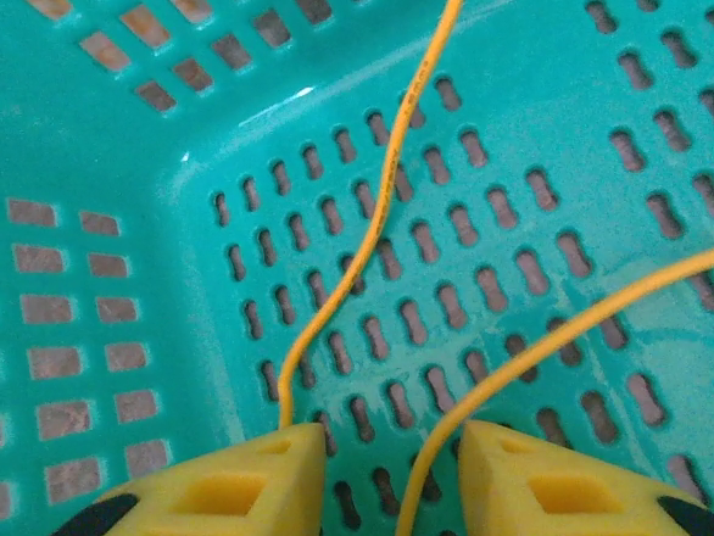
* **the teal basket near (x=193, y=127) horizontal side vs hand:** Left.
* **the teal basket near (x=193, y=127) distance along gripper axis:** 8.4 cm.
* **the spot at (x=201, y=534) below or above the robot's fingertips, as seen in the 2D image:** Below.
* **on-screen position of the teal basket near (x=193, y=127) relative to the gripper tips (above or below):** Above.
